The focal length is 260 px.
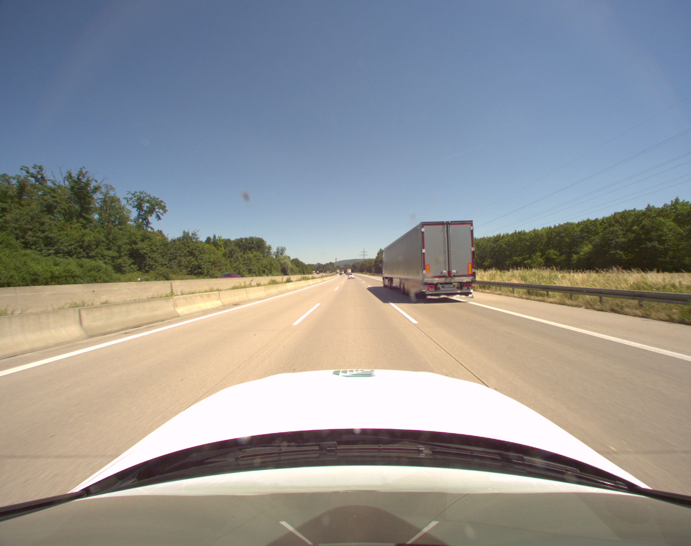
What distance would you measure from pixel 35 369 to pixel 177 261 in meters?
52.9

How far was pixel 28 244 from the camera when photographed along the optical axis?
1198 inches

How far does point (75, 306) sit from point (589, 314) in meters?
16.3

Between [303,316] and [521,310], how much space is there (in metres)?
7.76

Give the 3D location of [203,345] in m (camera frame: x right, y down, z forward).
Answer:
(-3.22, 1.60, 5.66)

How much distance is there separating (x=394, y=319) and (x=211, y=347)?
5.14 meters

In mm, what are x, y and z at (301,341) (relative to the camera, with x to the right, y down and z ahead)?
(-1097, 1564, 5858)

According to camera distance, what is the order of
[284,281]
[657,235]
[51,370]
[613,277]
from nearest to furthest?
[51,370] < [613,277] < [284,281] < [657,235]

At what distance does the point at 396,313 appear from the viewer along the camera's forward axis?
9.47 meters

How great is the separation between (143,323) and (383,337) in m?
8.08

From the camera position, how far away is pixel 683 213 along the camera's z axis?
64.9m

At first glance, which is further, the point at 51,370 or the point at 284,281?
the point at 284,281

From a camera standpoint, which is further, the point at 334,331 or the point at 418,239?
the point at 418,239

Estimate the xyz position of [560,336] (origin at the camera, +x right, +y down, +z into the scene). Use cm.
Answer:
(458, 141, 565)

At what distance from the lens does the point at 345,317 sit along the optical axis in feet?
28.5

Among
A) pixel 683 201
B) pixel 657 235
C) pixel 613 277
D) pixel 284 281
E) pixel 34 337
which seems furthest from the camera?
pixel 683 201

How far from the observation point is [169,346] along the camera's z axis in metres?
5.67

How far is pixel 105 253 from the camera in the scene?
1396 inches

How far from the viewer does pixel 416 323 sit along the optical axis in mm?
7376

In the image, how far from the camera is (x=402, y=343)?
5334mm

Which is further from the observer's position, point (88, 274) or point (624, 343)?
point (88, 274)

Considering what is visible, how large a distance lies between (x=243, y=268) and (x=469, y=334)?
72.2m

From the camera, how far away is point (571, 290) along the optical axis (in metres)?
11.0
